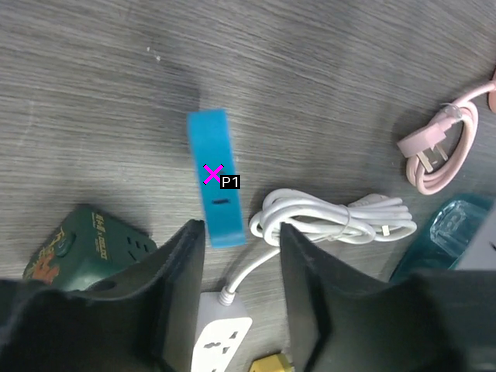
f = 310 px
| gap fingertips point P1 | 0.03 m. |
